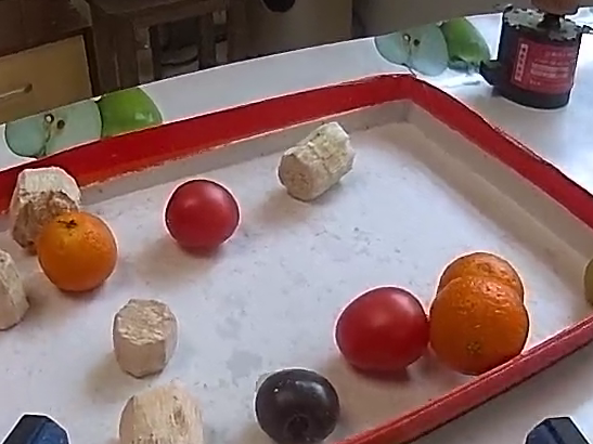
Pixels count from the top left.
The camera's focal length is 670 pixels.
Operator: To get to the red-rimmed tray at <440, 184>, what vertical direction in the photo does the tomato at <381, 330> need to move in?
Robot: up
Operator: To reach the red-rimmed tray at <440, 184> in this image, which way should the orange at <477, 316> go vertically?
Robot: up
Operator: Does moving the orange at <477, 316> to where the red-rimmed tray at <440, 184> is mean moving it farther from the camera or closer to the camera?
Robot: farther
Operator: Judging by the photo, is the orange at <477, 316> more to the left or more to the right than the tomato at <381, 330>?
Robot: right
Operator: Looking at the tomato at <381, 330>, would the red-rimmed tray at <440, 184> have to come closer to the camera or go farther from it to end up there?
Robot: closer
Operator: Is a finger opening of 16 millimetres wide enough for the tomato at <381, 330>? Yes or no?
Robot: no
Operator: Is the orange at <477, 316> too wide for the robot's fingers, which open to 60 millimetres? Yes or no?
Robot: no
